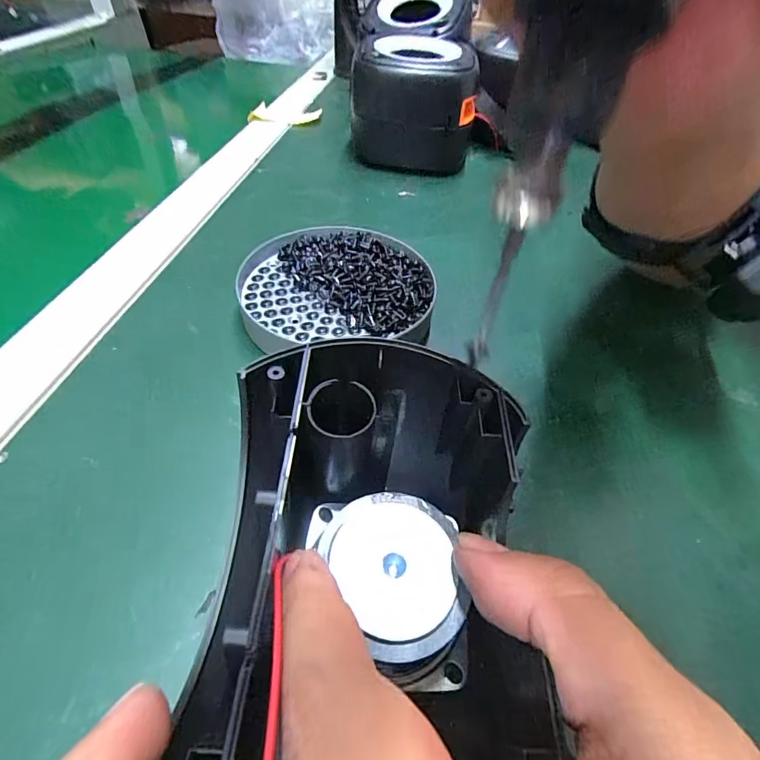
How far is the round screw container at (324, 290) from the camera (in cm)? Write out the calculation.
Endpoints: (236, 294), (435, 281)
Actual size ≈ 12.0 cm
Size in pixels = √((435 − 236)² + (294 − 281)²) = 199 px
Focal length ≈ 430 px
Depth = focal length × actual size / size in pixels = 430 × 12.0 / 199 = 25.9 cm
